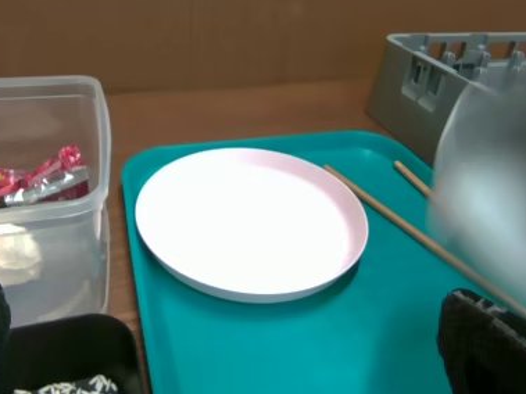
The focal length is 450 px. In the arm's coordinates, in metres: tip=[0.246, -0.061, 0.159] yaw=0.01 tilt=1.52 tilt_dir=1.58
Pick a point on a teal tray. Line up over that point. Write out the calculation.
Teal tray: pixel (337, 341)
Going straight down, the gripper lands: below the image
Error right in the image ≈ 0.084 m
Error up in the image ≈ 0.124 m
Image right, in the arm's axes = (cos(yaw), sin(yaw)) = (cos(0.01), sin(0.01)) = (1.000, 0.010)
Image up, in the arm's axes = (-sin(yaw), cos(yaw)) = (-0.010, 1.000)
Move = error right × image right + error up × image up = 0.084 × (1.000, 0.010) + 0.124 × (-0.010, 1.000) = (0.083, 0.125) m
Goal = tip + move = (0.246, -0.061) + (0.083, 0.125) = (0.329, 0.064) m
Length of the move = √(0.083² + 0.125²) = 0.150 m
Lined up before moving (within 0.02 m)? 0.150 ≥ 0.02, so no
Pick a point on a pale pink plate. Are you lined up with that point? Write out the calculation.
Pale pink plate: pixel (250, 221)
Going straight down, the gripper lands: below the image
Error right in the image ≈ 0.031 m
Error up in the image ≈ 0.233 m
Image right, in the arm's axes = (cos(yaw), sin(yaw)) = (cos(0.01), sin(0.01)) = (1.000, 0.010)
Image up, in the arm's axes = (-sin(yaw), cos(yaw)) = (-0.010, 1.000)
Move = error right × image right + error up × image up = 0.031 × (1.000, 0.010) + 0.233 × (-0.010, 1.000) = (0.029, 0.233) m
Goal = tip + move = (0.246, -0.061) + (0.029, 0.233) = (0.275, 0.172) m
Length of the move = √(0.029² + 0.233²) = 0.235 m
Lined up (within 0.02 m)? 0.235 ≥ 0.02, so no
